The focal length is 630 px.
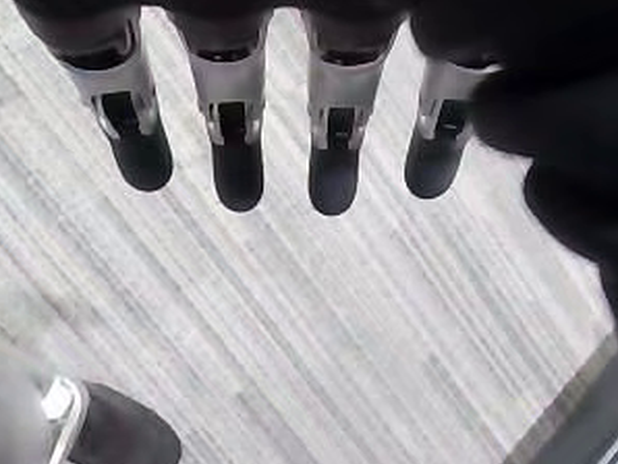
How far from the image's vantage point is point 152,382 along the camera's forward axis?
1.736 feet

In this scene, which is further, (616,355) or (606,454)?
(616,355)

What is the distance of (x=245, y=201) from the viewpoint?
0.194m

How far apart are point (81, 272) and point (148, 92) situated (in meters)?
0.414

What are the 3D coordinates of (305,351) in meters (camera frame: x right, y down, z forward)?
(-0.002, 0.113, 0.588)

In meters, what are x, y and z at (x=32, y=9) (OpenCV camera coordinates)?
(-0.043, -0.034, 0.107)

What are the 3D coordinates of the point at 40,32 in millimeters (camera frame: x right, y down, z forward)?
(-47, -34, 119)

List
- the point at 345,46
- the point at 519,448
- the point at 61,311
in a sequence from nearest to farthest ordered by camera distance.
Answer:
the point at 345,46, the point at 61,311, the point at 519,448

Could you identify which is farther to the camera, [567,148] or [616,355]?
[616,355]

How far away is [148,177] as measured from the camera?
0.177 m

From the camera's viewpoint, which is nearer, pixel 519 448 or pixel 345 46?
pixel 345 46

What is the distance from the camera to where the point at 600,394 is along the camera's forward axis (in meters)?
0.665

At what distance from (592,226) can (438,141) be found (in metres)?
0.101

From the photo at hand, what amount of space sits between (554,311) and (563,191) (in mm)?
696

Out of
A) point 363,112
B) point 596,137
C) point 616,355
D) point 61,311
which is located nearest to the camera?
point 596,137

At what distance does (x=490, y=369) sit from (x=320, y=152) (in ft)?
1.778

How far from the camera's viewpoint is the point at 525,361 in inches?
26.67

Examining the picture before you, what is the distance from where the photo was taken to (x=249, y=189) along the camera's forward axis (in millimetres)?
190

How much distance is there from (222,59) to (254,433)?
463 mm

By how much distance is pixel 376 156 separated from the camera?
2.202 ft

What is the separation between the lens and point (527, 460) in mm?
643

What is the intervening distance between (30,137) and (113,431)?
0.251 m

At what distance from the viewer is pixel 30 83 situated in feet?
1.827
